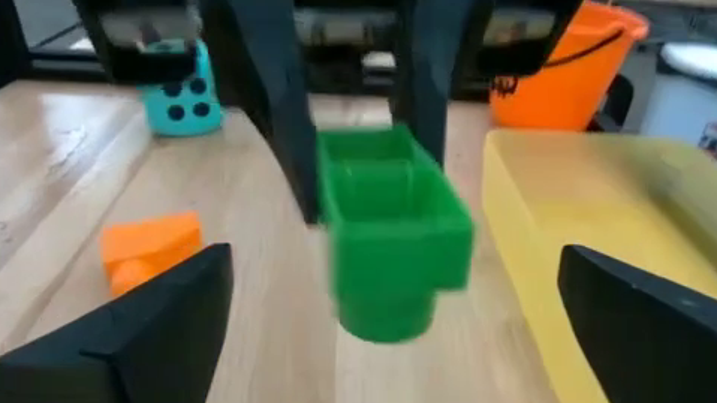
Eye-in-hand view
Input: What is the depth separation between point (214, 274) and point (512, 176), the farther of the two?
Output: 34.0 centimetres
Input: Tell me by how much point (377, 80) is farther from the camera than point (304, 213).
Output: 48.2 centimetres
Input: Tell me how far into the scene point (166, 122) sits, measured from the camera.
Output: 50.7 centimetres
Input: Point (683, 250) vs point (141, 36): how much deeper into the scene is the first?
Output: 22.2 centimetres
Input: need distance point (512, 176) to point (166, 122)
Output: 35.4 centimetres
